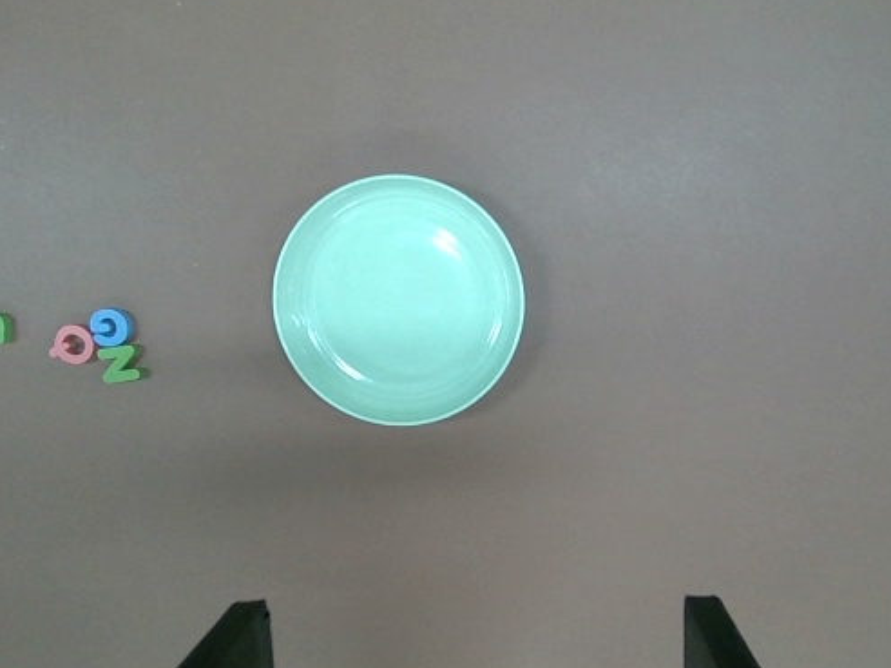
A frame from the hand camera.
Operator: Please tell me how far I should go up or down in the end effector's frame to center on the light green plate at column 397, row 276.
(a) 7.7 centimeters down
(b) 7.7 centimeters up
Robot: b
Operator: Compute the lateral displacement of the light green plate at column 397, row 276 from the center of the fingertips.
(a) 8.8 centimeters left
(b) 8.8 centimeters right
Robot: a
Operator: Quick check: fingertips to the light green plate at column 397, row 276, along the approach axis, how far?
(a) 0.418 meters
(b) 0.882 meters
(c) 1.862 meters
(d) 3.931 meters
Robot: a
